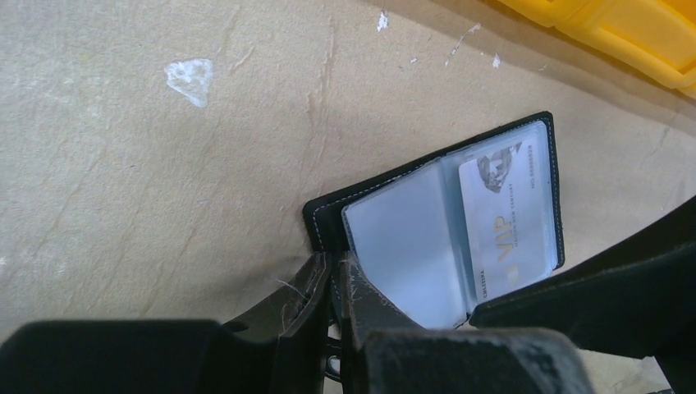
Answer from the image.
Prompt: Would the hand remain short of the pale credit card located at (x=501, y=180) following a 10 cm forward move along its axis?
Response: no

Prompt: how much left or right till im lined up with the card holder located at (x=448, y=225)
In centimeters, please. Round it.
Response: 6 cm to the right

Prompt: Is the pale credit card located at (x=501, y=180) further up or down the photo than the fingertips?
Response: up

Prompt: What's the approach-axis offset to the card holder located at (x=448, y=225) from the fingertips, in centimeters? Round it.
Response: 3 cm

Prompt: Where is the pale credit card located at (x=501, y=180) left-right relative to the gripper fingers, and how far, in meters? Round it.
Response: 0.09 m to the right

